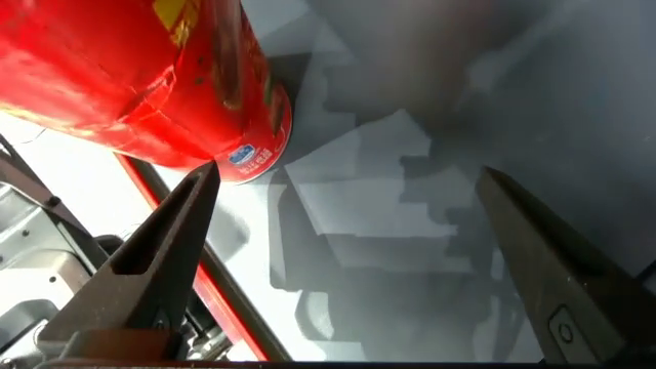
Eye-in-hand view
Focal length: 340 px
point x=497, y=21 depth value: 19cm.
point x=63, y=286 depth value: 30cm.
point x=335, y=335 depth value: 17cm.
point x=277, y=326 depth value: 17cm.
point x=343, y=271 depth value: 17cm.
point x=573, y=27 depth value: 19cm.
